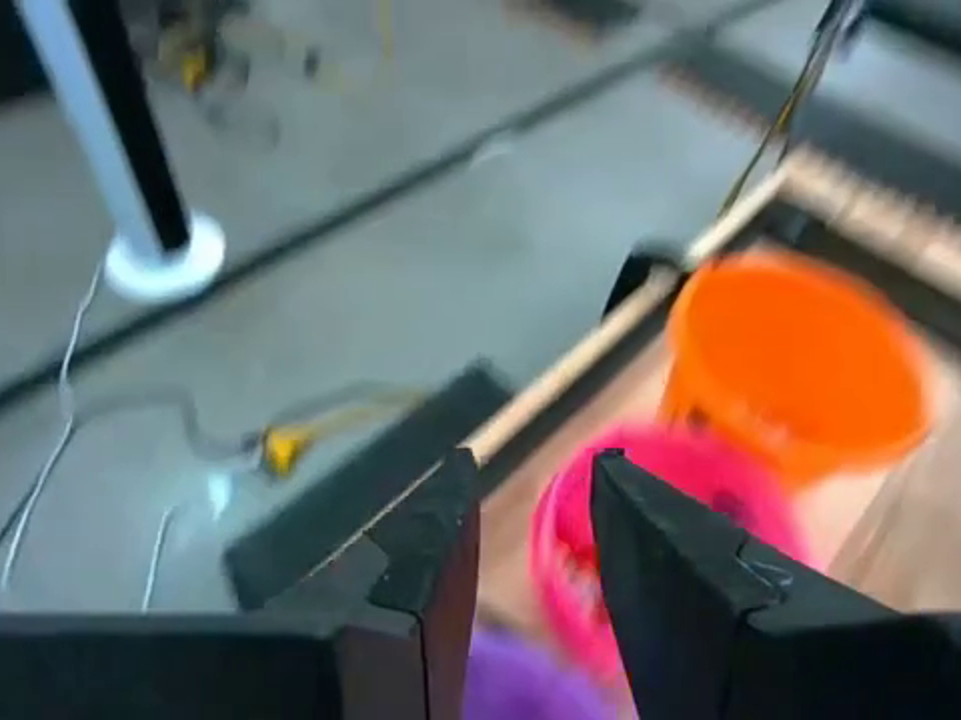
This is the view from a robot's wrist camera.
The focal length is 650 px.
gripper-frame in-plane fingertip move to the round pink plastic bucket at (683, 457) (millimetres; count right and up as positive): (115, -133)
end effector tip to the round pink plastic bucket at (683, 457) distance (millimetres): 314
